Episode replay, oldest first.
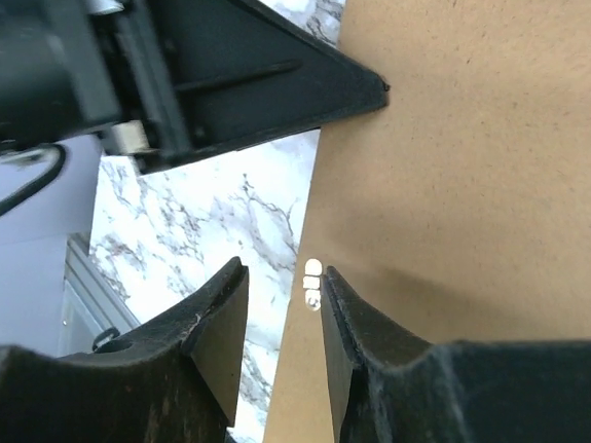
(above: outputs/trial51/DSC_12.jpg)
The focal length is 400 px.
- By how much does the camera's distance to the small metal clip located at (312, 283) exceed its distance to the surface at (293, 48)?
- Approx. 3.9 centimeters.
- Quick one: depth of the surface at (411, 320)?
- Approx. 16.5 centimeters.
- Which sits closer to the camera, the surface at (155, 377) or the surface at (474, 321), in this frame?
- The surface at (155, 377).
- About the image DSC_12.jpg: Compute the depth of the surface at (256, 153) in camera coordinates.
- Approx. 30.0 centimeters.
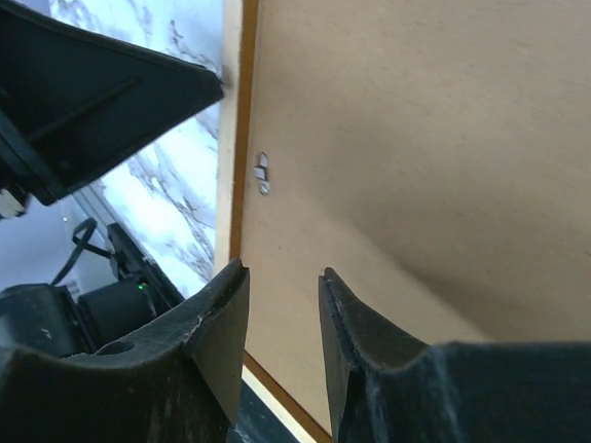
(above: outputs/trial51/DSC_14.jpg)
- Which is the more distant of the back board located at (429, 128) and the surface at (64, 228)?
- The surface at (64, 228).
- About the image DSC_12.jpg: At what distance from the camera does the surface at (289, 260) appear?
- Approx. 28.7 centimeters.
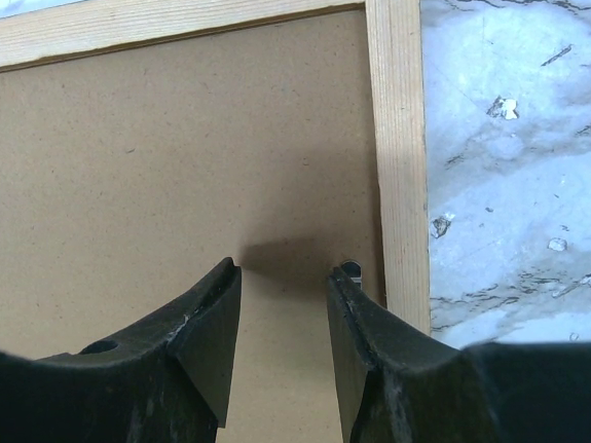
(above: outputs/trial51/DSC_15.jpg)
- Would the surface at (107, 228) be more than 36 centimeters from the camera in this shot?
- No.
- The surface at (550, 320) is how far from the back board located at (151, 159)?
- Approx. 16.4 centimeters.
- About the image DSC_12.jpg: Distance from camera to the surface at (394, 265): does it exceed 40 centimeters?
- No.
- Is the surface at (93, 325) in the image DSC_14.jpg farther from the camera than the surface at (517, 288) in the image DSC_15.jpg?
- Yes.
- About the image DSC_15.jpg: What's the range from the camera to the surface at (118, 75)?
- Approx. 14.4 centimeters.
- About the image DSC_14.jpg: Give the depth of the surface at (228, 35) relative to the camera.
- Approx. 18.8 centimeters.
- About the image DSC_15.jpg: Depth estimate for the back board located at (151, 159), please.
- Approx. 15.2 centimeters.
